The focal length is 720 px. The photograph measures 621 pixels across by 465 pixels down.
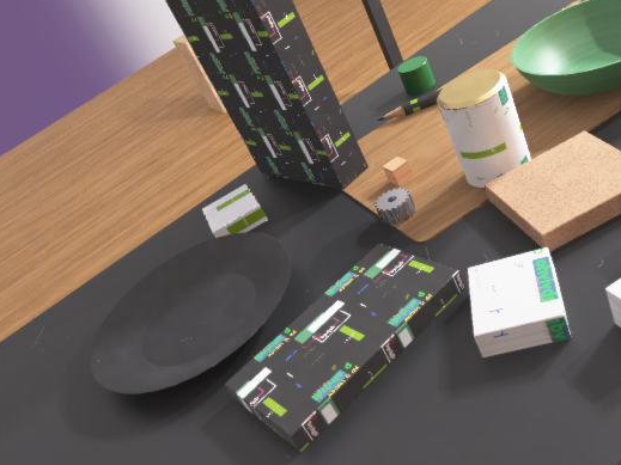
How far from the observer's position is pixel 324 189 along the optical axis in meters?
0.951

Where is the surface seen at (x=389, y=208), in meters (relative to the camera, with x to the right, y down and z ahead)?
(0.088, -0.026, 0.799)

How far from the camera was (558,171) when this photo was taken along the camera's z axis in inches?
28.39

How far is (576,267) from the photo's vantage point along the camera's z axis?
0.636m

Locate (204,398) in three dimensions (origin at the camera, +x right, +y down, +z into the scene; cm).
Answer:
(-10.6, 16.6, 71.4)

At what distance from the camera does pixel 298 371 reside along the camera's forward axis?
65.1 centimetres

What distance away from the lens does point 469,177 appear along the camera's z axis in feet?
2.589

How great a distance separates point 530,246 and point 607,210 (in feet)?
0.249

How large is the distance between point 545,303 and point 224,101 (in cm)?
57.4

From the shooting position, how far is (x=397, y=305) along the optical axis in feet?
2.179

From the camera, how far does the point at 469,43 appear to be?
112.7cm

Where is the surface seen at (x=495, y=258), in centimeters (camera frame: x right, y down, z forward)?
(17.9, 2.6, 69.1)

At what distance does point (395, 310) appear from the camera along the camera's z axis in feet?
2.166

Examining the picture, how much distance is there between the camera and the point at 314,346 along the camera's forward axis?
0.669m
